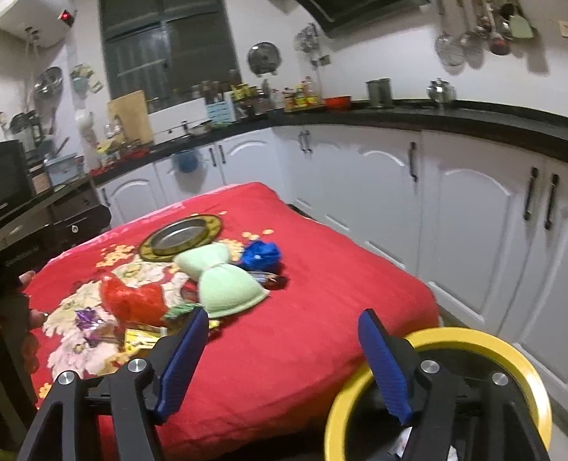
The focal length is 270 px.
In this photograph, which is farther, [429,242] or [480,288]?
[429,242]

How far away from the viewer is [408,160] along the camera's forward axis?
0.76m

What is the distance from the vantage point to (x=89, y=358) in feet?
0.84

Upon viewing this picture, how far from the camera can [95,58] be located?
143.5cm

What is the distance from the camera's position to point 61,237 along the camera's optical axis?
116 mm

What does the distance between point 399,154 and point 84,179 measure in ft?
5.30

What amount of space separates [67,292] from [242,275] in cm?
44.0

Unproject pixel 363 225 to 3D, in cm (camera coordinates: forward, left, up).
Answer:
(116.1, -35.8, 2.6)

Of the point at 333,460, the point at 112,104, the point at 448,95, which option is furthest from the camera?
the point at 112,104

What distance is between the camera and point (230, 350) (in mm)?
265

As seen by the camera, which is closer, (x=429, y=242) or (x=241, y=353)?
(x=241, y=353)

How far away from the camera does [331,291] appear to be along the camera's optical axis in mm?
325

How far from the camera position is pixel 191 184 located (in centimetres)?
163.3

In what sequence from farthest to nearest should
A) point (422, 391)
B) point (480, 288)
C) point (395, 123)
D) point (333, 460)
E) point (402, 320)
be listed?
point (395, 123) > point (480, 288) > point (402, 320) > point (333, 460) > point (422, 391)

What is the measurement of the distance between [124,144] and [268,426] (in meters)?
2.08

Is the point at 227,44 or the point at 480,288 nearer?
the point at 480,288

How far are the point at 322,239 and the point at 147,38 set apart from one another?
252.6cm

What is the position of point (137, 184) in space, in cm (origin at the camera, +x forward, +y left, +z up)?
(150.0, 93.8, 30.5)

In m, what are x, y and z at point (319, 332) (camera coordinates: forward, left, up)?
(0.269, -0.038, -0.110)

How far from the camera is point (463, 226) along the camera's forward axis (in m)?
0.63

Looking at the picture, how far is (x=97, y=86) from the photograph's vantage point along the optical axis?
154.0cm

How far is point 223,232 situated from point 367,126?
2.233 feet

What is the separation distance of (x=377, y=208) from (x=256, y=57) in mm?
1803
